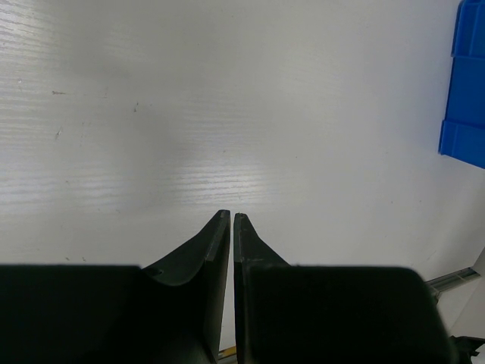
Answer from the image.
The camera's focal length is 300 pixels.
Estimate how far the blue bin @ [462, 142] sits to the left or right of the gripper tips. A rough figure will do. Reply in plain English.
For the blue bin: 28 centimetres to the right.

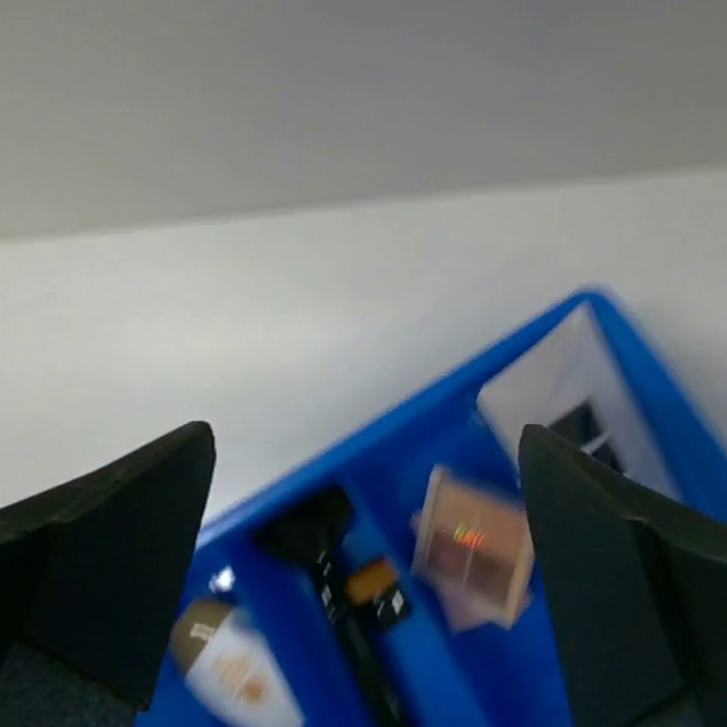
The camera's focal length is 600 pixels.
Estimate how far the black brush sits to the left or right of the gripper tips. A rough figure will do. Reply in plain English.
For the black brush: 4 centimetres to the left.

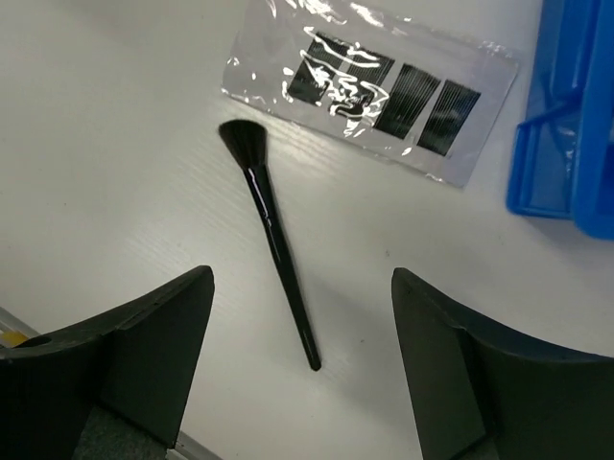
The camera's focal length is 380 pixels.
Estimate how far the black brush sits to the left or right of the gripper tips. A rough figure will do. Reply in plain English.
For the black brush: 4 centimetres to the left.

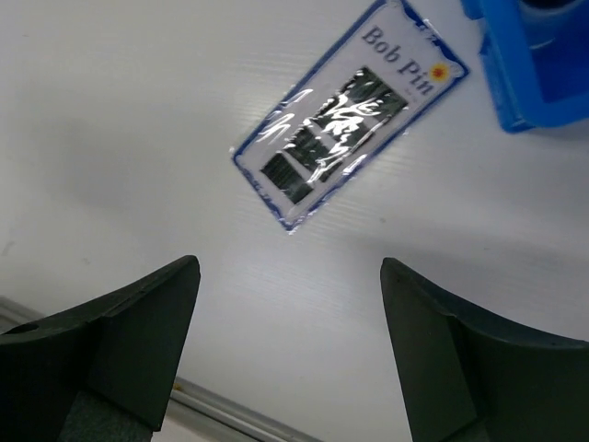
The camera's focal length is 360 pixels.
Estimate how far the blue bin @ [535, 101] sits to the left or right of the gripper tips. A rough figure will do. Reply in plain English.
For the blue bin: 10 centimetres to the right.

